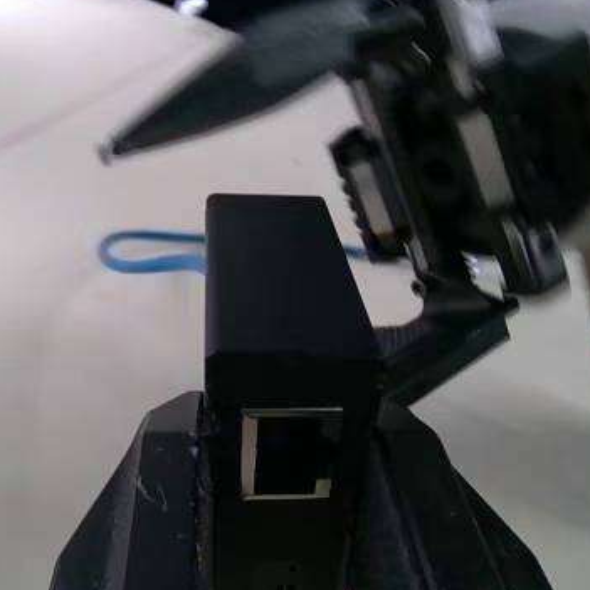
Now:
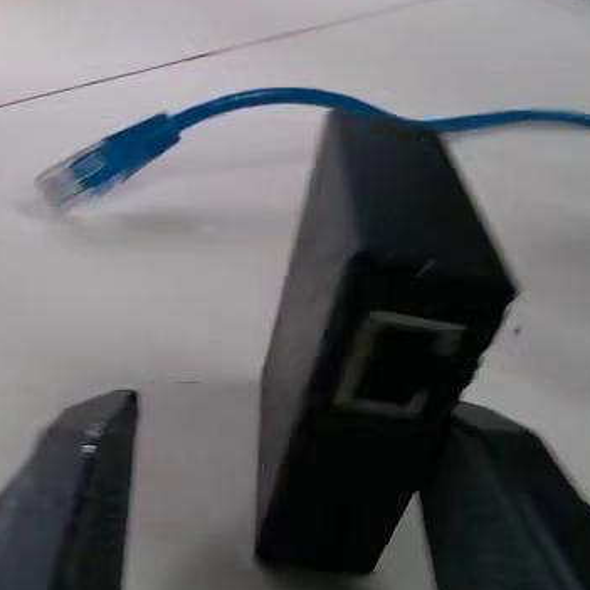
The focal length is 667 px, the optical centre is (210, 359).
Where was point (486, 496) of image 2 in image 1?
on the gripper
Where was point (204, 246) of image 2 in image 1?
out of view
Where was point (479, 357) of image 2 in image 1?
on the gripper
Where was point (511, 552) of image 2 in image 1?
on the gripper
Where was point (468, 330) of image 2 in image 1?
on the gripper
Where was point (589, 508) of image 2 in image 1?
on the gripper
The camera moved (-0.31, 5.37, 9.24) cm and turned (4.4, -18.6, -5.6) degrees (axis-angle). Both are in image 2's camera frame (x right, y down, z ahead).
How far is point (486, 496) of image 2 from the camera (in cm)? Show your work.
Match in image 1: it moves with the camera, so can't triangulate
Depth by eye: about 7.5 cm
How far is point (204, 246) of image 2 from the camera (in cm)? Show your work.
Match in image 1: out of view, so can't triangulate
Depth by eye: about 17.4 cm
